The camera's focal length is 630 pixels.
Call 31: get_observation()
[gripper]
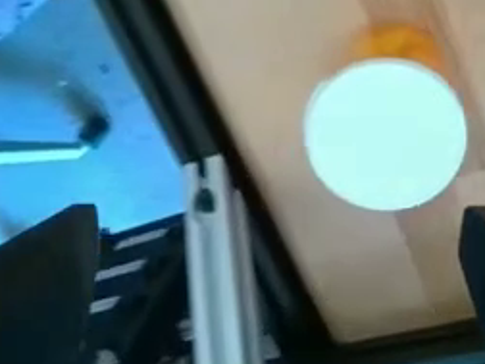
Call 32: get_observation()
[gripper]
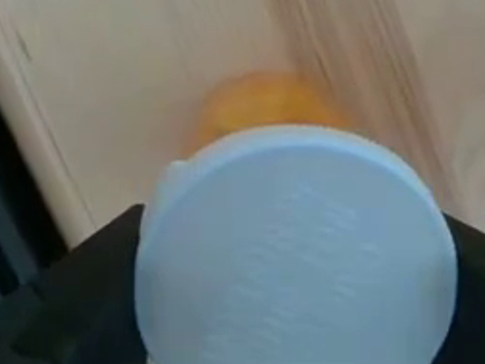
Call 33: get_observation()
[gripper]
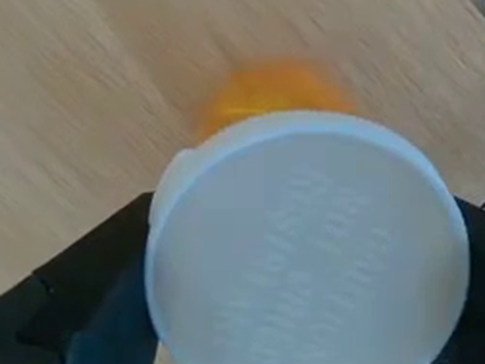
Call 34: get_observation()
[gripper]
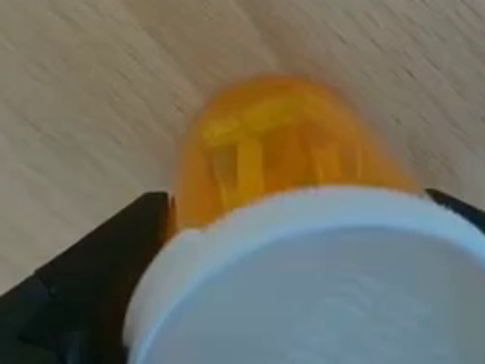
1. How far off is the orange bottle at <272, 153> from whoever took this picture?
9.6 centimetres
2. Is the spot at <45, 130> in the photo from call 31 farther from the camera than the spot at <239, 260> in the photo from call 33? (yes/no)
Yes
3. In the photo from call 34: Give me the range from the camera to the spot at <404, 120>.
11.6 centimetres
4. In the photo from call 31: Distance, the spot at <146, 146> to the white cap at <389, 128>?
100.8 centimetres
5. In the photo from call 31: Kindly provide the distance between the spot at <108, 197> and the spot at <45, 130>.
18.2 centimetres
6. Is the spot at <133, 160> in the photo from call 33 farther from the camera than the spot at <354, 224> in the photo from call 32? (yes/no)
Yes
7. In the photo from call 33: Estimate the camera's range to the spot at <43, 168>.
14.6 centimetres
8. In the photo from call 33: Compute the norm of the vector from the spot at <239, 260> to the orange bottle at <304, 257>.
0.8 centimetres
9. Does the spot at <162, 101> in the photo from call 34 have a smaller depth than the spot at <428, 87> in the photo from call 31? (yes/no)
Yes
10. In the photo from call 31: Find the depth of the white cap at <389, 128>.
17.0 centimetres
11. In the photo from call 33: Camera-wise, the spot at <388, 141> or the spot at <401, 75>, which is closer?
The spot at <388, 141>
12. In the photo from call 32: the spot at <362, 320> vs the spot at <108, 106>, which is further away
The spot at <108, 106>
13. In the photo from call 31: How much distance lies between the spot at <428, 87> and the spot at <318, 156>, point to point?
3.6 centimetres
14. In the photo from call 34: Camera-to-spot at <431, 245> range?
6.3 centimetres
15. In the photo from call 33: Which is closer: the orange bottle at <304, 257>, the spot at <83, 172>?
The orange bottle at <304, 257>
